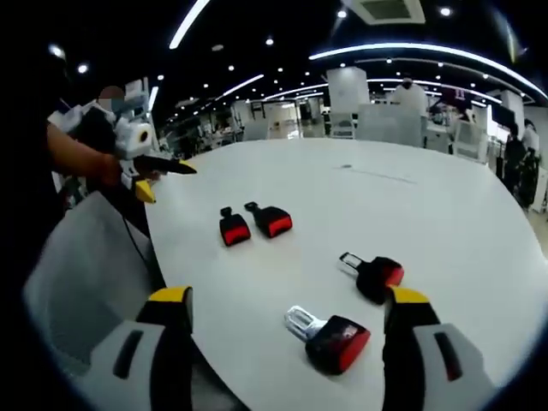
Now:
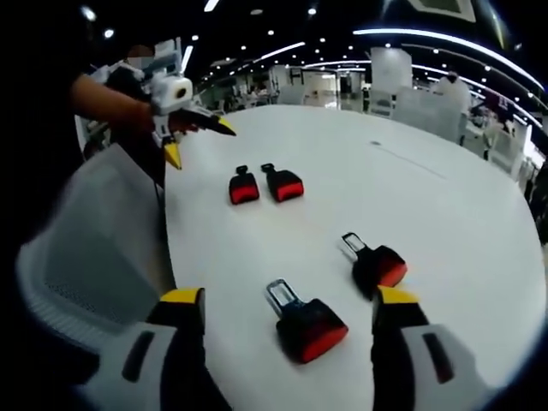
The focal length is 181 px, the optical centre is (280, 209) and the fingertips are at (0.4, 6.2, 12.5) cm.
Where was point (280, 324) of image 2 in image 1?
[307, 347]
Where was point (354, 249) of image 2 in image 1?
[353, 266]
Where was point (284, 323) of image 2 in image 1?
[310, 344]
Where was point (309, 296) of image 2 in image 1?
[326, 315]
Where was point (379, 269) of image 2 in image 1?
[381, 276]
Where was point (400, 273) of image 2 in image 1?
[399, 277]
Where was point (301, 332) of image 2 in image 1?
[330, 347]
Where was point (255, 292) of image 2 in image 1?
[273, 324]
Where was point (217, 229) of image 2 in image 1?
[217, 271]
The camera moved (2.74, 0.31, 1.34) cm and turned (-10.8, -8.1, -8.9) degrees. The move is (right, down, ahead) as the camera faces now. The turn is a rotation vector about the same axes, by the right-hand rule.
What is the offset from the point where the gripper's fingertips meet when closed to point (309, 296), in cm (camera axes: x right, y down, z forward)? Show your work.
In image 1: (326, 315)
Lens distortion: significant, but it mostly cancels in the depth
Corrected for the turn = (326, 315) rotated by (10.8, 8.1, 8.9) degrees = (335, 284)
Disparity in x = 335 - 309 = 26 px
Pixels from centre = 335 - 280 = 55 px
Depth = (focal length * move right - pixels from centre * move ahead) / disparity = (181 * 2.74 - 55 * 1.34) / 26 = (495.94 - 73.7) / 26 = 422.24 / 26 = 16.2 cm
Right of the camera ≈ 2.9 cm
Down from the camera ≈ 8.5 cm
Offset = (right, down, depth) - fingertips = (2.9, 8.5, 16.2) - (0.4, 6.2, 12.5) = (2.5, 2.3, 3.7) cm
Would the fingertips close on that exact spot? no
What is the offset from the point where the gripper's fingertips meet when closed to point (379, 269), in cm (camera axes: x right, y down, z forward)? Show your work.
In image 1: (381, 276)
Lens distortion: significant, but it mostly cancels in the depth
Corrected for the turn = (381, 276) rotated by (10.8, 8.1, 8.9) degrees = (400, 260)
Disparity in x = 400 - 379 = 21 px
Pixels from centre = 400 - 280 = 120 px
Depth = (focal length * move right - pixels from centre * move ahead) / disparity = (181 * 2.74 - 120 * 1.34) / 21 = (495.94 - 160.8) / 21 = 335.14 / 21 = 16.0 cm
Right of the camera ≈ 10.3 cm
Down from the camera ≈ 6.2 cm
Offset = (right, down, depth) - fingertips = (10.3, 6.2, 16.0) - (0.4, 6.2, 12.5) = (9.9, 0.0, 3.5) cm
Would the fingertips close on that exact spot? no
